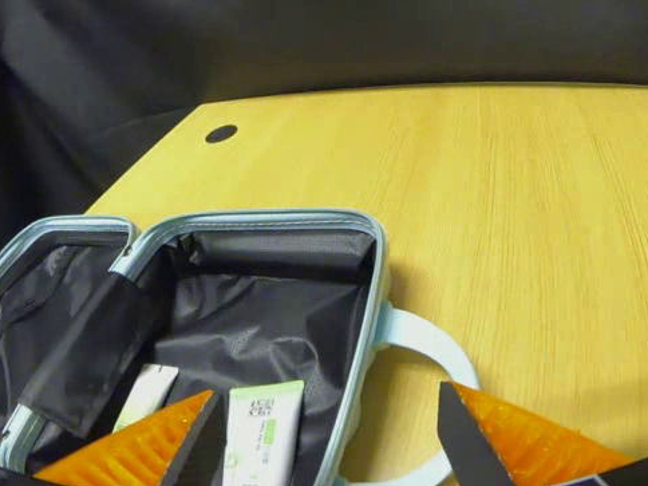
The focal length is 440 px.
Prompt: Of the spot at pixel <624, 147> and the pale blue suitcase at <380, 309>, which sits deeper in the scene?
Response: The spot at pixel <624, 147>

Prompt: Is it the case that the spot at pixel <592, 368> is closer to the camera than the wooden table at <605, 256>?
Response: Yep

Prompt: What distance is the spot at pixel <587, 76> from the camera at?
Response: 54.5 cm

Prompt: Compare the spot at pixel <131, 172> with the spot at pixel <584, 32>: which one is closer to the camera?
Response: The spot at pixel <584, 32>

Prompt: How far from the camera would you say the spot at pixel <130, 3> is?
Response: 55.2 cm

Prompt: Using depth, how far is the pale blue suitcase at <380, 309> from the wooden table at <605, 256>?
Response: 22.4 cm

